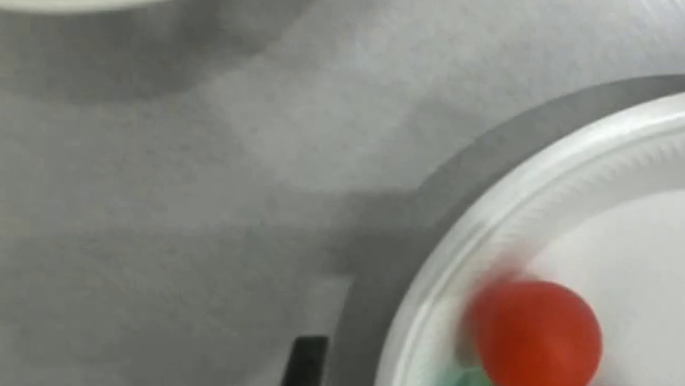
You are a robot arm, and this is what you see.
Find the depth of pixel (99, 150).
Somewhere near 24.7 centimeters.
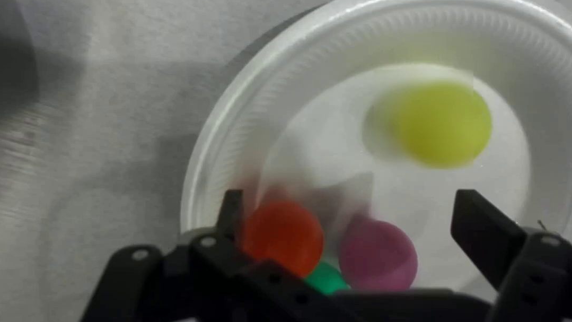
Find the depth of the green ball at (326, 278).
Somewhere near 19.3 centimeters.
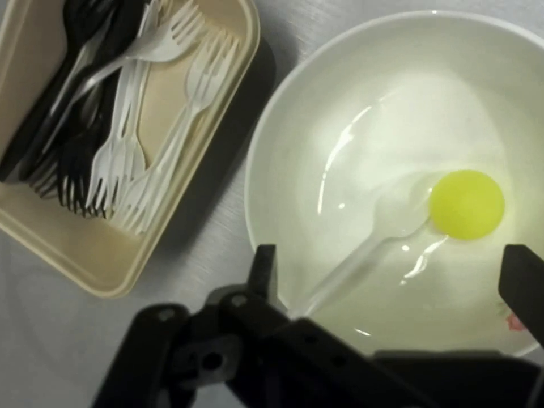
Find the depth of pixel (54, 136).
Somewhere near 31.7 centimeters.
